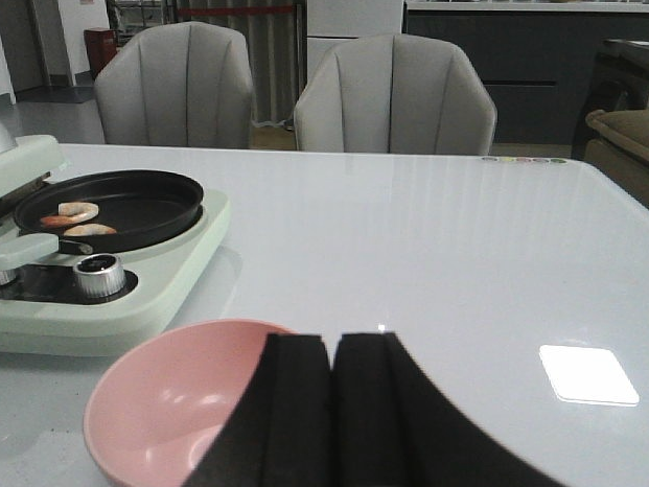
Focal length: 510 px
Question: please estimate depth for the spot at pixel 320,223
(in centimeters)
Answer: 64.0

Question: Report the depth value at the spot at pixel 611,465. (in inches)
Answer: 12.5

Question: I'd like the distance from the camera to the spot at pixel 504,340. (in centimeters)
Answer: 43.0

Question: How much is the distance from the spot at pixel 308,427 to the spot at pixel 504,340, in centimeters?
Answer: 38.4

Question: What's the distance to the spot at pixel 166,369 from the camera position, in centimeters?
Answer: 33.5

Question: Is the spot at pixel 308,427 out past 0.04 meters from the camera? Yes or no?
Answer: yes

